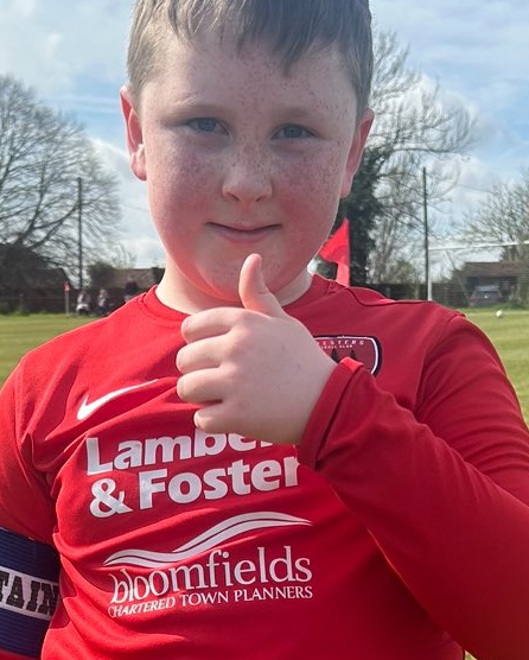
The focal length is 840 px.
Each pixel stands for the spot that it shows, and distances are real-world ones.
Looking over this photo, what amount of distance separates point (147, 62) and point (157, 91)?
0.20ft

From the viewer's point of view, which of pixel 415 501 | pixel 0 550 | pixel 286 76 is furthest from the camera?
pixel 0 550

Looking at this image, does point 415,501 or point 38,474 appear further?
point 38,474

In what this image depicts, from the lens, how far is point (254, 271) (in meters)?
0.89

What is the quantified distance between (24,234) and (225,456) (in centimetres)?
4862

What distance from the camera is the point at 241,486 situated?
3.50ft

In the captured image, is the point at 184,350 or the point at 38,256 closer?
the point at 184,350

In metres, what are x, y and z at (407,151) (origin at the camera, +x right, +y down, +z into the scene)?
(6.34, -7.92, 37.62)

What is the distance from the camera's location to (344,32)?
1.10m

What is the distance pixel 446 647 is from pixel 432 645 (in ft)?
0.13

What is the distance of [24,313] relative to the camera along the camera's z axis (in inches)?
1740

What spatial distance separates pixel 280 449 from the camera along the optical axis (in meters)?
1.08

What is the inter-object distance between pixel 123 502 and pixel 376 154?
36.7 metres

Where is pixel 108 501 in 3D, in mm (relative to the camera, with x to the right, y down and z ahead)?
(-205, 225, 1103)

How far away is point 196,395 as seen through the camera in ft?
2.81

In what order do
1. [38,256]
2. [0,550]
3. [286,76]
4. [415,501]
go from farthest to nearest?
[38,256] > [0,550] > [286,76] > [415,501]

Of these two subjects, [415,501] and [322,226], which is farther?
[322,226]

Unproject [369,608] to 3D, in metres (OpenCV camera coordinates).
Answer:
(0.12, 0.33, 1.00)

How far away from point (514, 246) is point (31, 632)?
41.6 m

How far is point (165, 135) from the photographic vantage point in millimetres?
1063

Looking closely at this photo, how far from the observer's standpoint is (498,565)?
873 millimetres

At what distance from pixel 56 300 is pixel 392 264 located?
62.1 feet

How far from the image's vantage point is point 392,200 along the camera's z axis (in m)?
37.4
